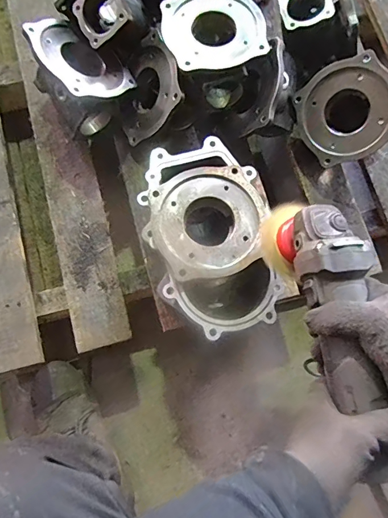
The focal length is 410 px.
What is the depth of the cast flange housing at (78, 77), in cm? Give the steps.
Endpoints: (22, 24), (109, 121)
Actual size: about 22.2 cm
Apparent size = sqrt((109 - 22)^2 + (121 - 24)^2) = 130 px
Distance = focal length * actual size / apparent size = 410 * 22.2 / 130 = 70.0 cm
